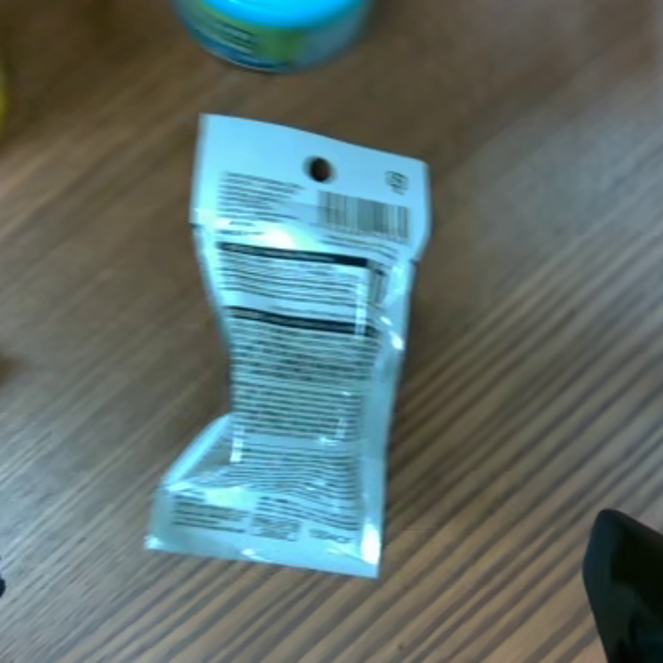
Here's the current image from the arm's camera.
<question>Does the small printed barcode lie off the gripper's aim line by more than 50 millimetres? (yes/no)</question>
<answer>no</answer>
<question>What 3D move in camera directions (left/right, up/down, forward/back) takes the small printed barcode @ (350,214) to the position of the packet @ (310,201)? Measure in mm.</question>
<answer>13 left, then 4 up, then 2 back</answer>
